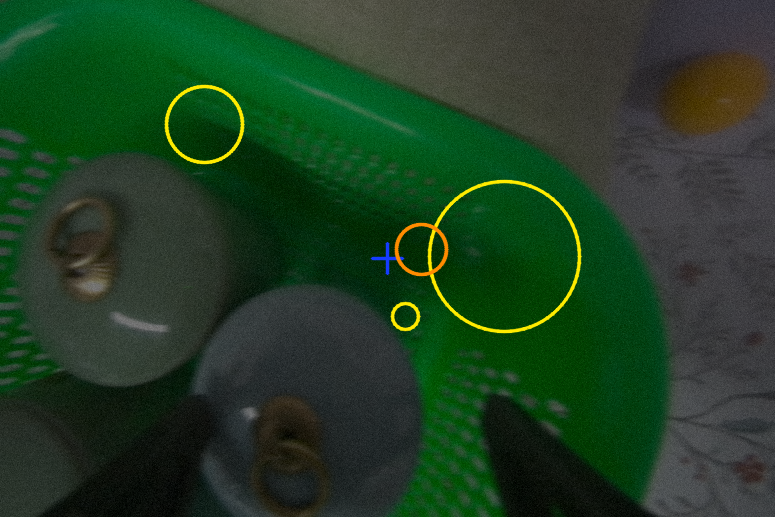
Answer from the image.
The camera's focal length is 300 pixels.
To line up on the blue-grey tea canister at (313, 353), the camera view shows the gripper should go up.
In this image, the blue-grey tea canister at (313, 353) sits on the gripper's left.
